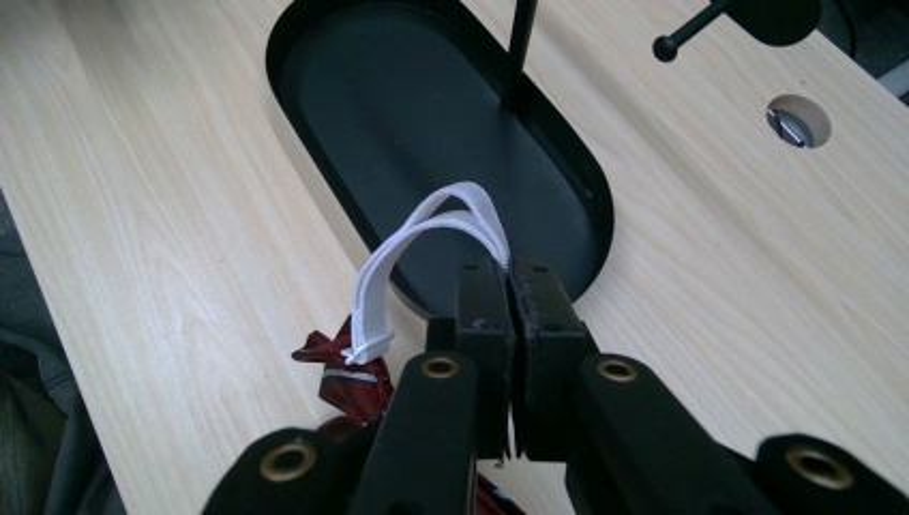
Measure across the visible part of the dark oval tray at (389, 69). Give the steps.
Physical size ≈ 15.0 cm
Edge pixels: (354, 219), (521, 76)
Size in the image = √((521 − 354)² + (219 − 76)²) = 220 px
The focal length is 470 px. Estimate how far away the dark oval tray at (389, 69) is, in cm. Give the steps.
Depth = focal length × physical size / size in the image = 470 × 15.0 / 220 = 32.0 cm
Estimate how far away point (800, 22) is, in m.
0.149
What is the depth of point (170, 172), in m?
0.326
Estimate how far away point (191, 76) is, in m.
0.355
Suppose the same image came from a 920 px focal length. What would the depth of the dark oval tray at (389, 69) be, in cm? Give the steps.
Depth = focal length × physical size / size in the image = 920 × 15.0 / 220 = 62.7 cm
